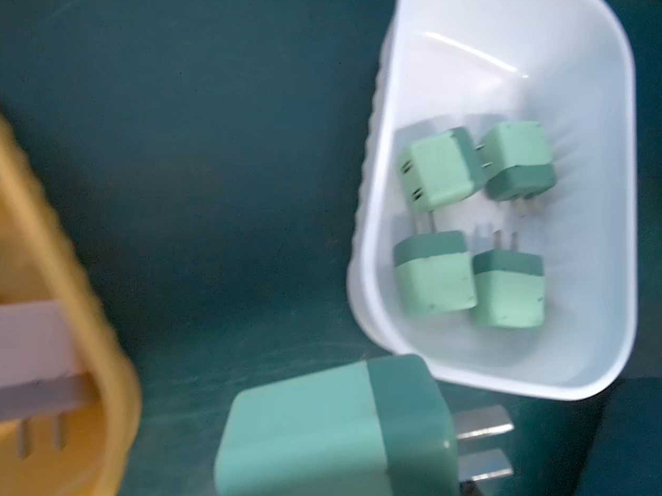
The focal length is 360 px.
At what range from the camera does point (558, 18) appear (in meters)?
0.24

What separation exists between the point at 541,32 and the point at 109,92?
0.28 metres

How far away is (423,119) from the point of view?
24.7 centimetres

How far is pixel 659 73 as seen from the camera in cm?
31.0

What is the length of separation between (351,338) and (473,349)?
0.274ft

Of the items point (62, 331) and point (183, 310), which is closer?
point (62, 331)

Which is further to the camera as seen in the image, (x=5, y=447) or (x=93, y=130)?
(x=93, y=130)

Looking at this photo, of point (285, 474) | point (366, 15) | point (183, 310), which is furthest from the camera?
point (366, 15)

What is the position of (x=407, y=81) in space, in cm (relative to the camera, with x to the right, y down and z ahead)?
(5.4, -10.8, 24.8)

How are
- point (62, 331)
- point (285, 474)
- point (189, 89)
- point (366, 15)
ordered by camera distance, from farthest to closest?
1. point (366, 15)
2. point (189, 89)
3. point (62, 331)
4. point (285, 474)

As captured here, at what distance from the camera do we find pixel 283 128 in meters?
0.23

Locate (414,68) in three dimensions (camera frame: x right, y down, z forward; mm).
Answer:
(59, -118, 251)

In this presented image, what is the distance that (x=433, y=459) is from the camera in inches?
2.32

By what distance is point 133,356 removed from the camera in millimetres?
186

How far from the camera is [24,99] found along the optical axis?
0.20m

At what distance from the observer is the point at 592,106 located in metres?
0.23

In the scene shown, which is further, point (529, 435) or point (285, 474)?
point (529, 435)

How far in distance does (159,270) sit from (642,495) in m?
0.29

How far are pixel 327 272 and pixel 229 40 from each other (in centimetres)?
14.8

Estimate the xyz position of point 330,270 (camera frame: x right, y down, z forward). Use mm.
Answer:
(0, 13, 215)

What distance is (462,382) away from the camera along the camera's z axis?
161mm

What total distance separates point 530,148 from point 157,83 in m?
0.24
